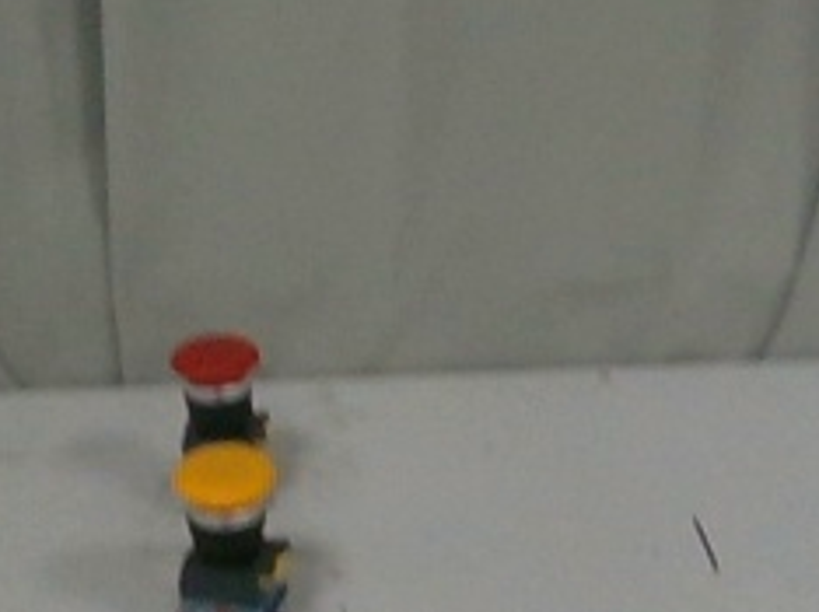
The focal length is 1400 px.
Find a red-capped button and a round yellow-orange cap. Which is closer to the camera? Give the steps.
Red-capped button: at (225, 358), depth ≈ 58.5 cm
Round yellow-orange cap: at (225, 480), depth ≈ 49.9 cm
Comparison: 49.9 < 58.5
Closer: round yellow-orange cap
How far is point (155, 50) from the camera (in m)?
0.603
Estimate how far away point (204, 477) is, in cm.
50.2
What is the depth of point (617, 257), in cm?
68.1
